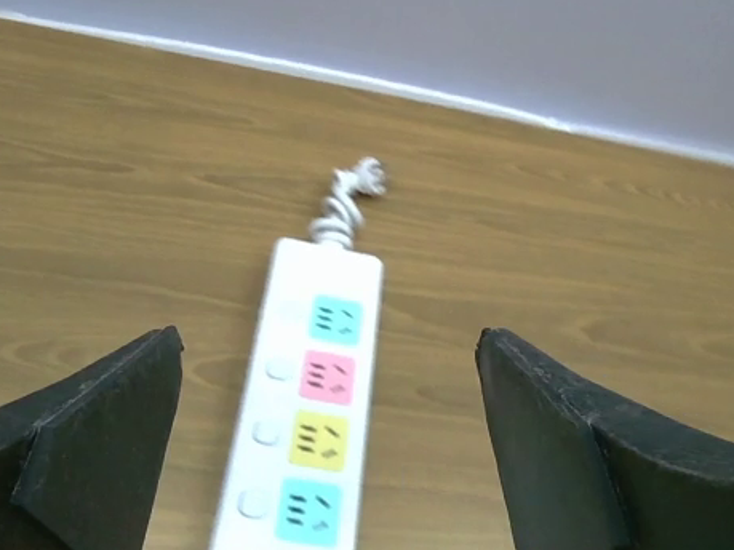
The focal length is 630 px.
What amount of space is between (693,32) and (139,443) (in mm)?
626

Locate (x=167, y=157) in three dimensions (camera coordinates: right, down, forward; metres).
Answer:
(-0.163, -0.096, 0.506)

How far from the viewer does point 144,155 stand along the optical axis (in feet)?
1.643

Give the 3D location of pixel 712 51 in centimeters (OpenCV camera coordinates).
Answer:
(32.8, -21.2, 59.4)

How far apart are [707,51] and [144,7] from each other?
1.735 feet

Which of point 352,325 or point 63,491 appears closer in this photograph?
point 63,491

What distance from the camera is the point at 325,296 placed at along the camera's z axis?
43.2 centimetres

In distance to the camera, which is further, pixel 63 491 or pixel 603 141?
pixel 603 141

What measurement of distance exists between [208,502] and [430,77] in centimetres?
44.6

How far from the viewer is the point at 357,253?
459 mm

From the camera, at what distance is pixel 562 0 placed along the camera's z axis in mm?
552

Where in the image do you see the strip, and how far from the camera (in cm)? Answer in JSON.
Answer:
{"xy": [303, 469], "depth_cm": 36.3}

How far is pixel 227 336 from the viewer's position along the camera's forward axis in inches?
16.90

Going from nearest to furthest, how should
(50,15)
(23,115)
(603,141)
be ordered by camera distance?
(23,115)
(50,15)
(603,141)

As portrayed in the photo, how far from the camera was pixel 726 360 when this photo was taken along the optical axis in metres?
0.525

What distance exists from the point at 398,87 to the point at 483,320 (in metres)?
0.265

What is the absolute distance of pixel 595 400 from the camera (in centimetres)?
9.7

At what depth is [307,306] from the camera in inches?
16.72
